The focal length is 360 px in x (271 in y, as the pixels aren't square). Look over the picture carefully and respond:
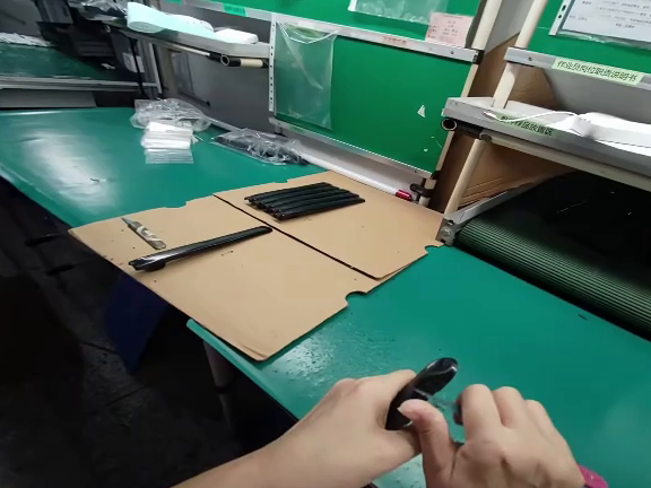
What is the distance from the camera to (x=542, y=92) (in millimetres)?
608

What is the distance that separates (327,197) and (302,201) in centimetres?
6.7

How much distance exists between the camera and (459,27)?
625 millimetres

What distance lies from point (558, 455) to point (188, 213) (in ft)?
4.601

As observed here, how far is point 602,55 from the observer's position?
0.466m

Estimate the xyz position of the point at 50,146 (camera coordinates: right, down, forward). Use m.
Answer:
(-0.729, -0.357, 1.165)

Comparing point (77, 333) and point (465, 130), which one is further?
point (77, 333)

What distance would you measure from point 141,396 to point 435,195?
4.349ft

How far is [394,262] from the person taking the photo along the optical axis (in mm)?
662

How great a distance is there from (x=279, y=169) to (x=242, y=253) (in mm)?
496

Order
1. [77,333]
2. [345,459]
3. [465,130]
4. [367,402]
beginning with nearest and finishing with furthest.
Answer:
[345,459], [367,402], [465,130], [77,333]

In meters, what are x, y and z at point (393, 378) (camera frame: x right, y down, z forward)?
(0.050, 0.130, 0.260)

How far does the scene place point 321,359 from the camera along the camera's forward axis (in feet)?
1.597

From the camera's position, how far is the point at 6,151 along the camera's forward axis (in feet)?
3.607

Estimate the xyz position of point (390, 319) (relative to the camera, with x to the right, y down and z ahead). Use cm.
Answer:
(10.0, 15.3, 54.3)

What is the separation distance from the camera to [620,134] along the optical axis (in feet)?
1.346

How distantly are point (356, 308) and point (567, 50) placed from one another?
646 millimetres

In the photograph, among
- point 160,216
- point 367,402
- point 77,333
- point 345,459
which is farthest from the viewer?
point 77,333

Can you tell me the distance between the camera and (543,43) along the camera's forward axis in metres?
0.521

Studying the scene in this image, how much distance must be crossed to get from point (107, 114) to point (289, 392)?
5.087 feet

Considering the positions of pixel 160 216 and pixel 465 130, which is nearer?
pixel 465 130

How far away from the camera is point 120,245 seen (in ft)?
2.301
